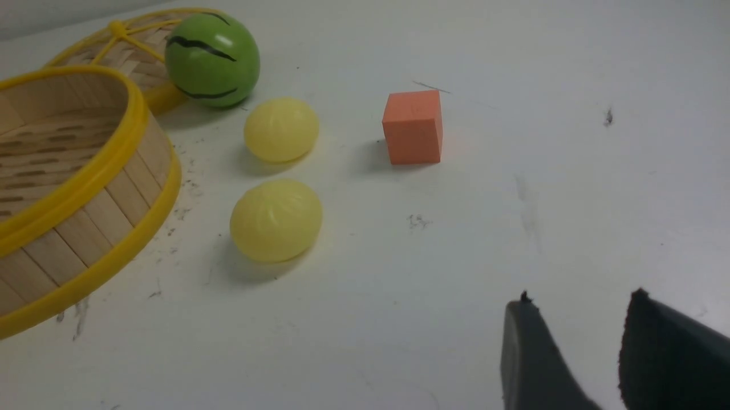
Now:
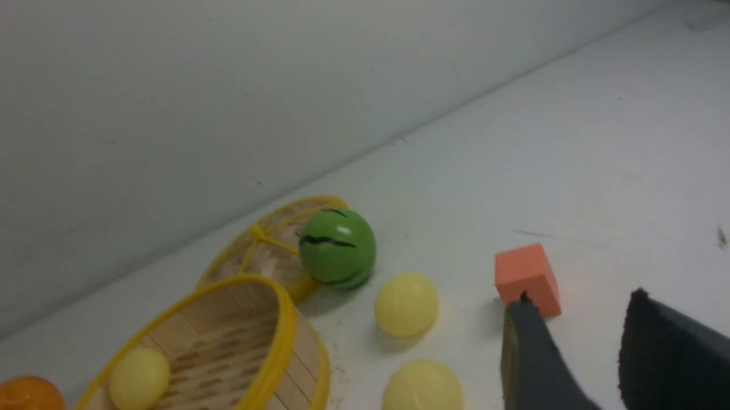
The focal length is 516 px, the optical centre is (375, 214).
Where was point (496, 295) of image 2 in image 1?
[381, 136]
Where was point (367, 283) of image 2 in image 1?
[242, 106]
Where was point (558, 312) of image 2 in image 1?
[437, 159]
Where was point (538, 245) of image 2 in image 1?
[435, 92]
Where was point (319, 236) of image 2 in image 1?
[192, 39]
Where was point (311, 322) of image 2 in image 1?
[168, 135]
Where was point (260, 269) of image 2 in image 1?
[114, 67]
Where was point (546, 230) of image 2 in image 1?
[444, 86]
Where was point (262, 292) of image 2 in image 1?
[111, 89]
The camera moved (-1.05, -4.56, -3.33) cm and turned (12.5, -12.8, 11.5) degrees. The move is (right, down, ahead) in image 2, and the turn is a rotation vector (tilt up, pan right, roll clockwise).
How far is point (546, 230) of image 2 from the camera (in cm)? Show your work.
Match in image 1: (444, 86)
Lens distortion: small
With the camera's turn undone = (444, 86) rotated by (-12.5, 12.8, -11.5) degrees = (545, 174)
Parallax in y = 174 - 230 = -56 px
Pixels from centre = 174 - 214 = -40 px
Depth = (focal length * move down - pixels from centre * move ahead) / parallax = (516 * (-4.56) - (-40) * (-3.33)) / (-56) = (-2352.96 - 133.2) / (-56) = -2486.16 / (-56) = 44.4 cm
